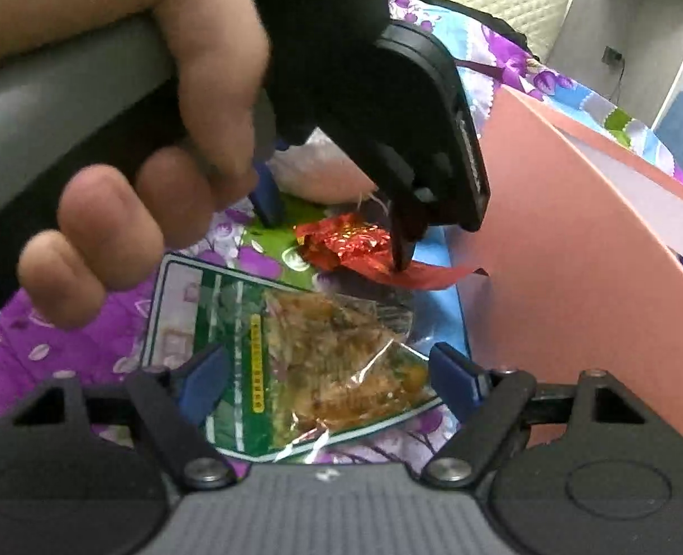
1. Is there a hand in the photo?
Yes, a hand is visible at the upper left.
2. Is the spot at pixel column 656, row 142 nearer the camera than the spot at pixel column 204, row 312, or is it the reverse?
spot at pixel column 204, row 312
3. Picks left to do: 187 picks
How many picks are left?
187 picks
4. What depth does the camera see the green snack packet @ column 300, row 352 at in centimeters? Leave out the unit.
18
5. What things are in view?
A hand holding a black and grey device, a clear and green food packet, a shiny red wrapper, a pink box and a floral cloth are in view.
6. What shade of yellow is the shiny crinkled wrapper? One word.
Red
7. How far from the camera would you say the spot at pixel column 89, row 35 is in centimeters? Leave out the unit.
6
